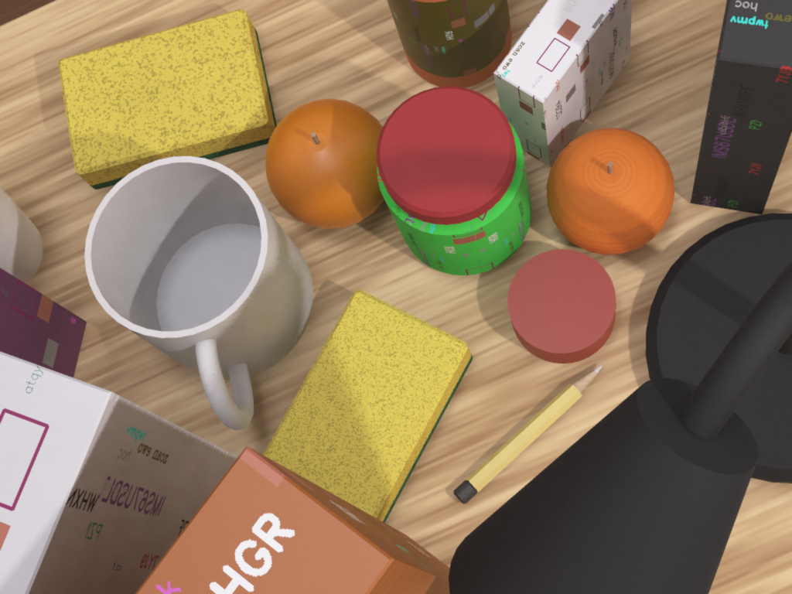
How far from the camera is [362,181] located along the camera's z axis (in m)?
0.65

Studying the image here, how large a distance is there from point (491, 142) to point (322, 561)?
290 millimetres

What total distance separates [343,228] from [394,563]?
36.3 cm

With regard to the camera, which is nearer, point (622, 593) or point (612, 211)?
point (622, 593)

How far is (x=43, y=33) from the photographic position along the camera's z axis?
2.478 ft

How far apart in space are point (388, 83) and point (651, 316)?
192 mm

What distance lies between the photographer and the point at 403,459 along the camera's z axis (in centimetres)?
63.3

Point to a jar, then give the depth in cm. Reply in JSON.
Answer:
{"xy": [455, 180], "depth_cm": 59.3}

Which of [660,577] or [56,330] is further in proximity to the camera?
[56,330]

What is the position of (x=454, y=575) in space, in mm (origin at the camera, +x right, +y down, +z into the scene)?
(19, 91, 429)

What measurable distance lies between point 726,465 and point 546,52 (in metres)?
0.28

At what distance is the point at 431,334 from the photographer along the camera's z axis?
2.119 ft

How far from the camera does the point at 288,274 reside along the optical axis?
2.084ft

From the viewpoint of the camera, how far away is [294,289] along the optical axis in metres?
0.65

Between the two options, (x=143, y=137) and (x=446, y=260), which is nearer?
(x=446, y=260)

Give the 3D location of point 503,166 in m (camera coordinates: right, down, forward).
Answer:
(0.048, -0.058, 0.591)

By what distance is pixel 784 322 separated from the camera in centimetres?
37.4

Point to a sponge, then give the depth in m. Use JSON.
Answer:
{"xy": [167, 97], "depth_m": 0.702}

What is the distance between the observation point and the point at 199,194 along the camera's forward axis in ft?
2.15
